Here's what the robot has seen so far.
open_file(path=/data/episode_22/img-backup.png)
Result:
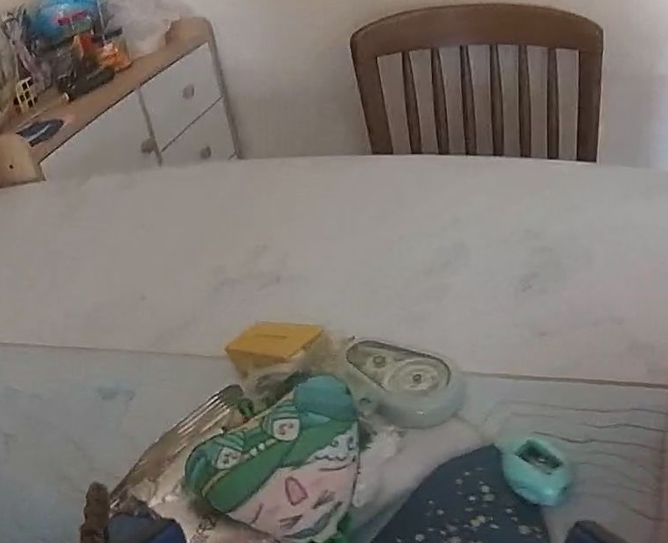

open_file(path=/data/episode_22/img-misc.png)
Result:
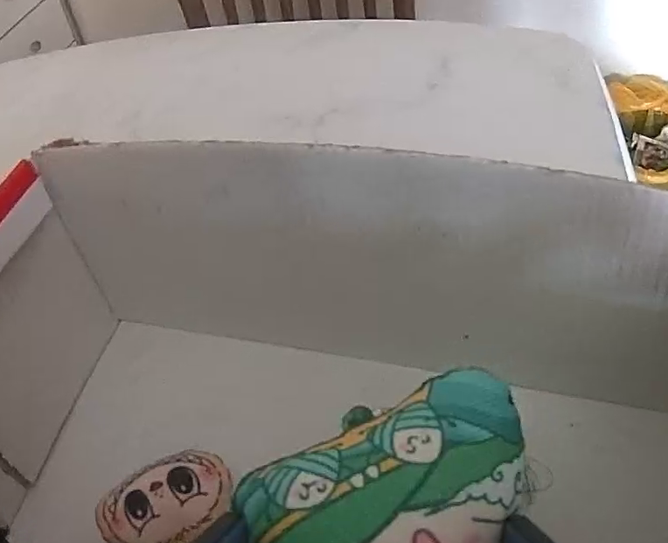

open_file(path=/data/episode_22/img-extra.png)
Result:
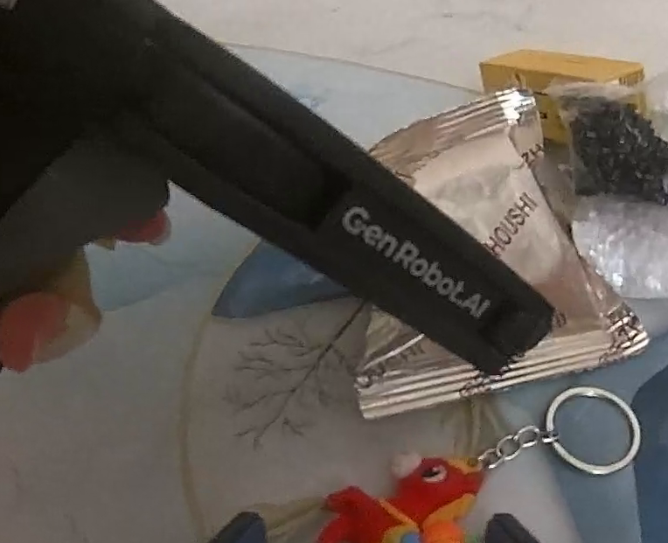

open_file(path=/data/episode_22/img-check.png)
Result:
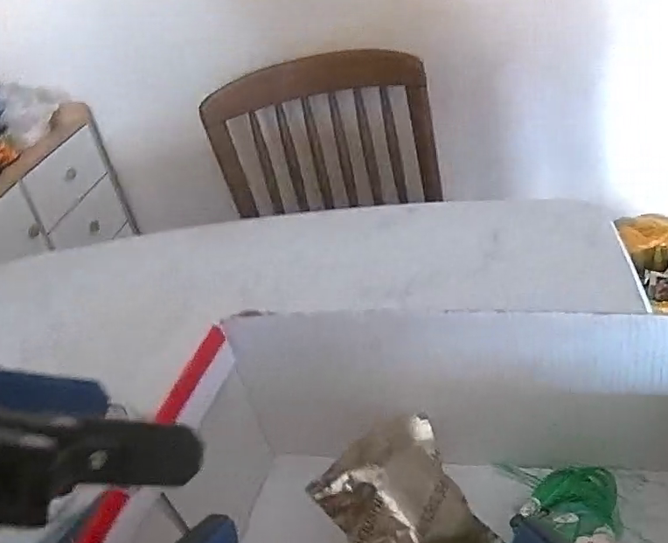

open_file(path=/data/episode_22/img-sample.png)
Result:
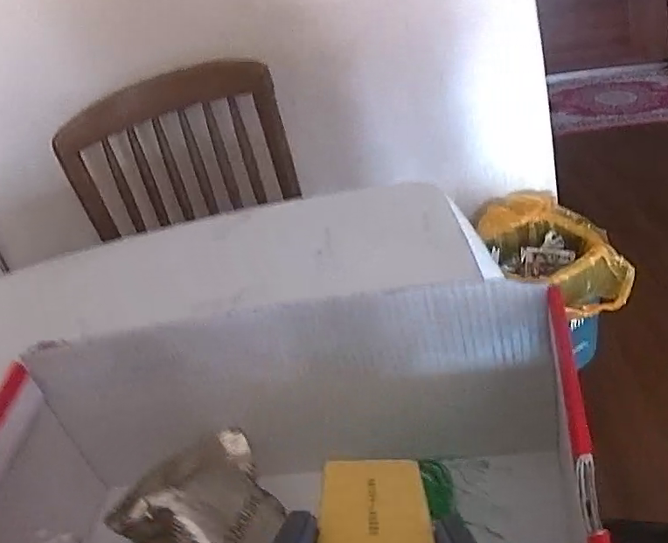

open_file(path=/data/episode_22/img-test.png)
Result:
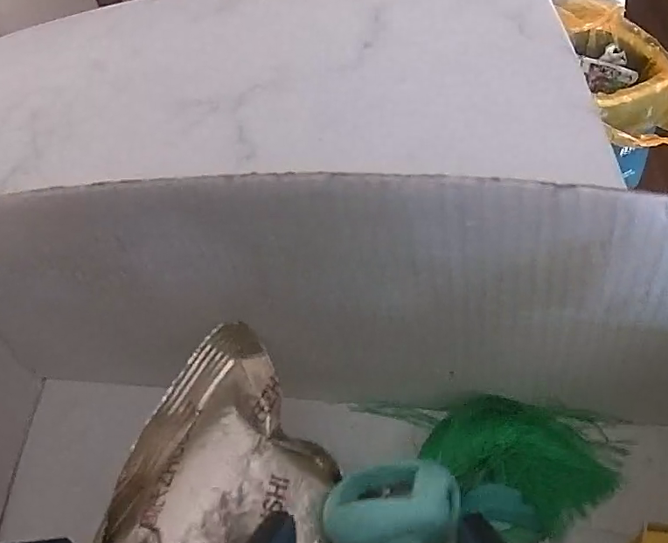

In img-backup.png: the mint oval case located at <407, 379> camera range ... 36.2 centimetres
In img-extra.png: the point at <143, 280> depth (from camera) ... 23.6 centimetres
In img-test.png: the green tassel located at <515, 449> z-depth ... 19.0 centimetres
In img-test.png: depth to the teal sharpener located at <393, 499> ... 16.1 centimetres
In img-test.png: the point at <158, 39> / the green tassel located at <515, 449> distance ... 36.6 centimetres
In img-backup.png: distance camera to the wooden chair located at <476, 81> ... 116.8 centimetres
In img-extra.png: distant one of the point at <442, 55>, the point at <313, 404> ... The point at <442, 55>
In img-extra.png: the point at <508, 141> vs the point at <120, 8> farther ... The point at <508, 141>
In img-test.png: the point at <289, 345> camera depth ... 20.8 centimetres
